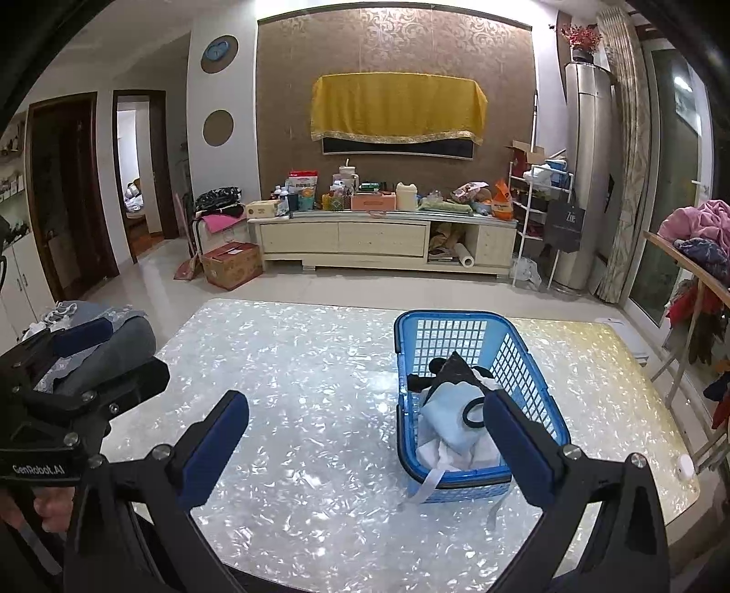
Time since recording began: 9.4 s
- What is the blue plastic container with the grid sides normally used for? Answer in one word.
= Carrying
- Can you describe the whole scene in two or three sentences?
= You are looking across a shiny, pale patterned table in a home living room, where a blue basket holds a few cloth items. Behind it, a long low cabinet is covered with bottles, boxes and other household things, and a yellow cloth hangs over a dark screen on the wall. Doorways are on the left, and a glass door and a rack with clothes are on the right.
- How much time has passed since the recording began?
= 9.4 seconds have passed since the recording began.
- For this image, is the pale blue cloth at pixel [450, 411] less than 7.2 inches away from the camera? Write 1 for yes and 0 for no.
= 0
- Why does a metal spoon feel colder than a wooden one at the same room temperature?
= Metal conducts heat away from your hand faster than wood does.
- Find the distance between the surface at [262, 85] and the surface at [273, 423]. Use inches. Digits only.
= 88.9
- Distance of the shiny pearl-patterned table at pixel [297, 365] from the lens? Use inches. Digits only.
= 20.0
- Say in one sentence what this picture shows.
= A blue plastic basket with some cloth items in it sits on a shiny table in a living room, with dark gripper jaws in the foreground.
